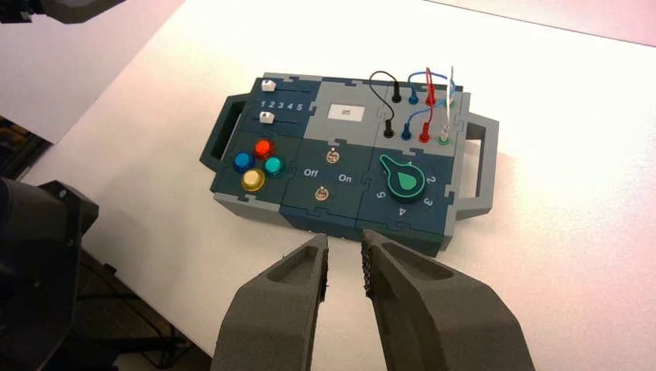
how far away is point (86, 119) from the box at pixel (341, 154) Roughly 59.7 cm.
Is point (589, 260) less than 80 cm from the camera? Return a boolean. True
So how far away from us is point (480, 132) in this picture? It's 42.2 cm away.
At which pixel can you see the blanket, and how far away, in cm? I can't find the blanket in this picture.
